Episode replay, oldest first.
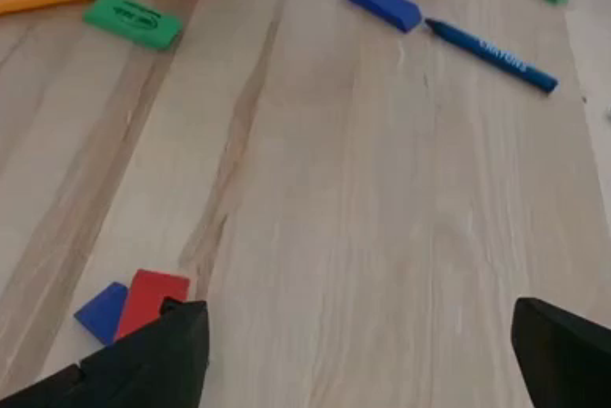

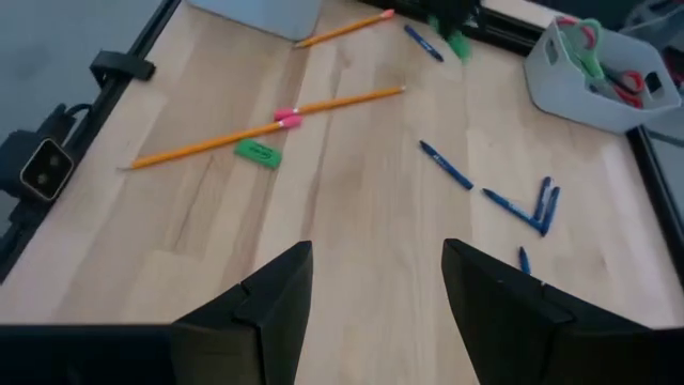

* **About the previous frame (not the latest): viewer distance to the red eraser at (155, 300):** 18 cm.
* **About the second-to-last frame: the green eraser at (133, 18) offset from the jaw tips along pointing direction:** 19 cm.
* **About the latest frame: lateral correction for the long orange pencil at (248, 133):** 12 cm left.
